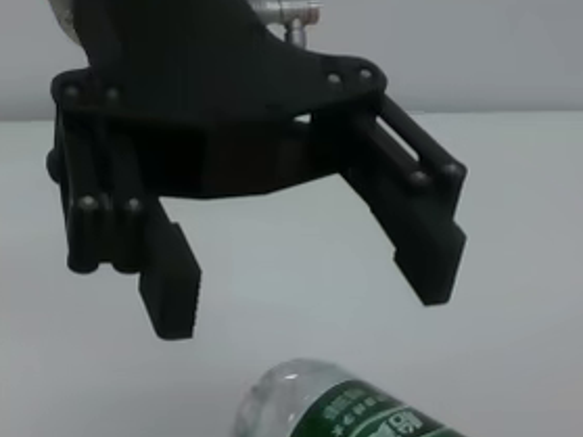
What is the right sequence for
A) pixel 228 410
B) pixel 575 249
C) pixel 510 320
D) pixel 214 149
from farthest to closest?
1. pixel 575 249
2. pixel 510 320
3. pixel 228 410
4. pixel 214 149

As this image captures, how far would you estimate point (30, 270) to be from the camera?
0.650 metres

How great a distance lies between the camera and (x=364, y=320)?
2.037 feet

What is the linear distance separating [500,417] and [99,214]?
291 millimetres

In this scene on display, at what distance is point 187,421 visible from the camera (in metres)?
0.534

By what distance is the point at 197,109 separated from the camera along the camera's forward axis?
327 mm

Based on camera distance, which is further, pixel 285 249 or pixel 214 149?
pixel 285 249

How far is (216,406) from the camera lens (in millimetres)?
545

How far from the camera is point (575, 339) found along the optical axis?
617 millimetres

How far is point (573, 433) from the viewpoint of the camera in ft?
1.782

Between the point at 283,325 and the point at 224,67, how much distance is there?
287 mm

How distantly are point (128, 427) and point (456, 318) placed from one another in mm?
183

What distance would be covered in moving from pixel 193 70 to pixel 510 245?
403mm

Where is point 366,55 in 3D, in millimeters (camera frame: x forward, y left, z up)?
(893, -54, 116)

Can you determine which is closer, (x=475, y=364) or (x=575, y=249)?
(x=475, y=364)

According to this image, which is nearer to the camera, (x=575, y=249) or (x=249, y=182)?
(x=249, y=182)

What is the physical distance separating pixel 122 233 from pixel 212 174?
3.4 centimetres

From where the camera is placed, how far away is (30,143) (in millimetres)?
816

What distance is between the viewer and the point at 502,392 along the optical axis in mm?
570

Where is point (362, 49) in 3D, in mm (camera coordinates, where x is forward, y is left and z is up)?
(891, -50, 120)

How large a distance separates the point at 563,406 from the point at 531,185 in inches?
10.06

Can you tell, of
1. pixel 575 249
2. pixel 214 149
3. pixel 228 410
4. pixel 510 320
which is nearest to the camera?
pixel 214 149

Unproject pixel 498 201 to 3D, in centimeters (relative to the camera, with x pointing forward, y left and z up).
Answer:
(76.7, -12.4, 1.0)
